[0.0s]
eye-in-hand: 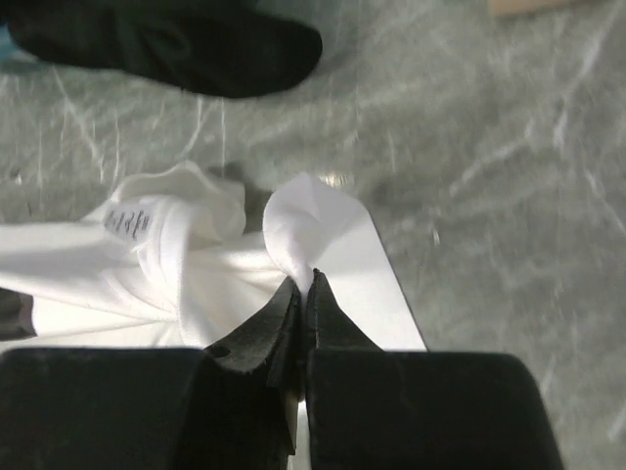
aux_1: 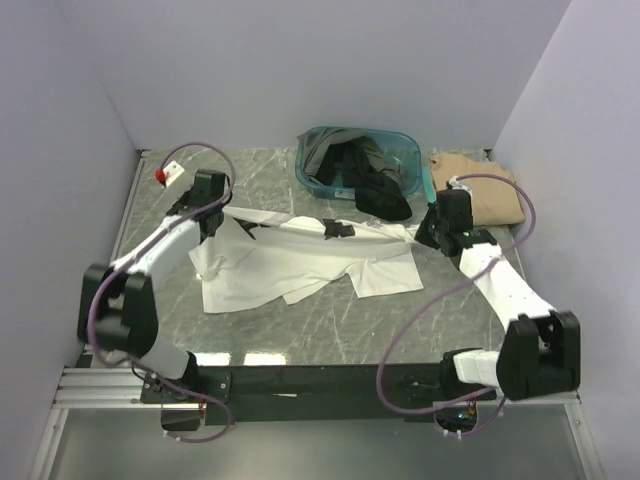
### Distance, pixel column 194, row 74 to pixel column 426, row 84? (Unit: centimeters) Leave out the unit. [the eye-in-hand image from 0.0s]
13.7

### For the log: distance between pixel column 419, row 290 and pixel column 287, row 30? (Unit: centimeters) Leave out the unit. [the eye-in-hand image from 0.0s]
17.1

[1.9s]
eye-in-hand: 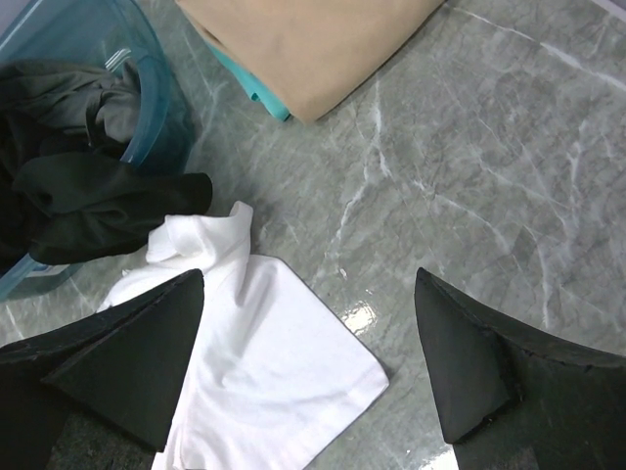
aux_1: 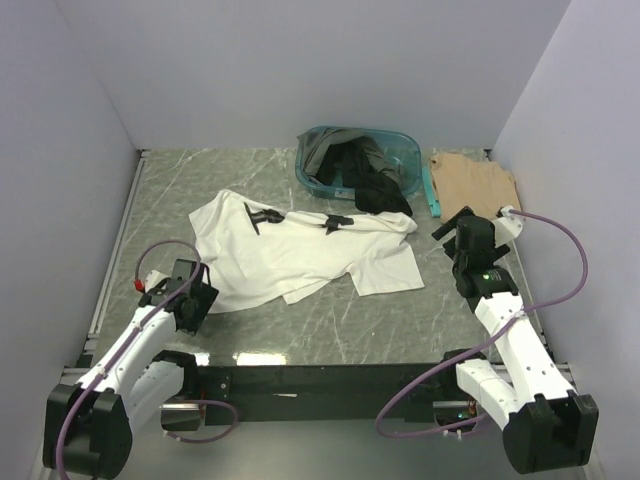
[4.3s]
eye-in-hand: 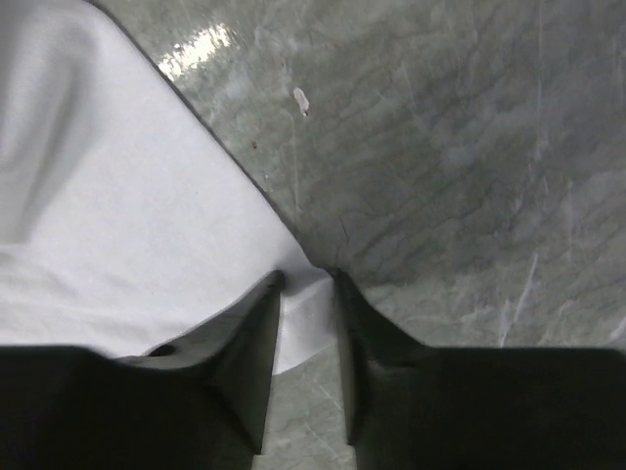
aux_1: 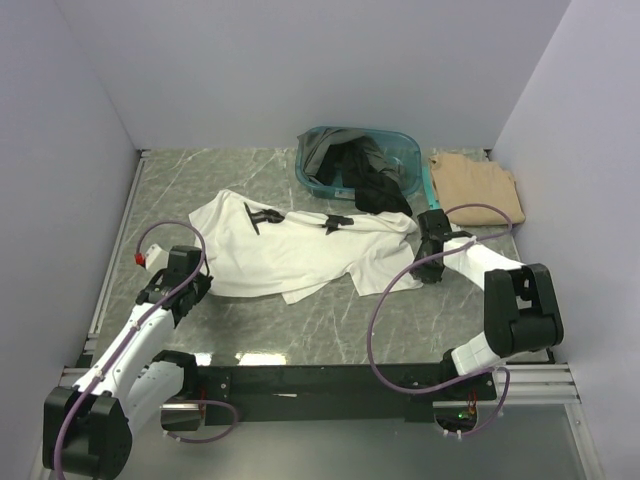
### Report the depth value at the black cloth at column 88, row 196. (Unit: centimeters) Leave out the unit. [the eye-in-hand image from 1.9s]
28.3

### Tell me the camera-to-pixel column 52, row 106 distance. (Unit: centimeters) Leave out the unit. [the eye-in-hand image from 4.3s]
12.3

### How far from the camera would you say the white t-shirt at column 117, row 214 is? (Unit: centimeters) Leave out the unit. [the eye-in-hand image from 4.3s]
14.1

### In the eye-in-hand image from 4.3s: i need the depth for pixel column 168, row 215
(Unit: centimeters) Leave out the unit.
14.0

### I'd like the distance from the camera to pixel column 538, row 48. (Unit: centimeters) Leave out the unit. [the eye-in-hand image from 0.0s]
21.6

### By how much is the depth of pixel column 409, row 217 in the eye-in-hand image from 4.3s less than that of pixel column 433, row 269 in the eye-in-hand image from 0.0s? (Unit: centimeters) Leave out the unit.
11.2

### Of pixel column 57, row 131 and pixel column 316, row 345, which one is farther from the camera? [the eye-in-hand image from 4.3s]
pixel column 316, row 345

